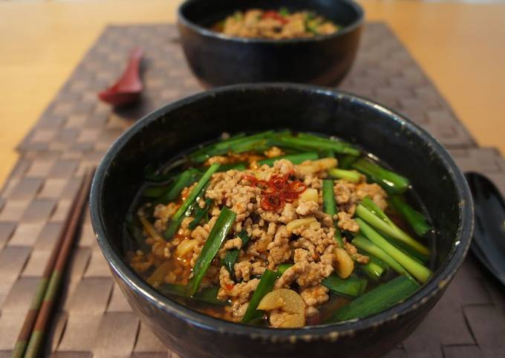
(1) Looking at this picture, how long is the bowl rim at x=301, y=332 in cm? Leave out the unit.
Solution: 16.0
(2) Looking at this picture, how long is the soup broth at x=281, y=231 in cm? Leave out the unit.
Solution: 16.1
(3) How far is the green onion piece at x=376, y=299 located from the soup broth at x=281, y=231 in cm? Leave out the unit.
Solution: 5.7
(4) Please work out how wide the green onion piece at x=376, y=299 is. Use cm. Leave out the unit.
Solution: 1.1
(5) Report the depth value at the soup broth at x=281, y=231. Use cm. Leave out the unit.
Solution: 31.6
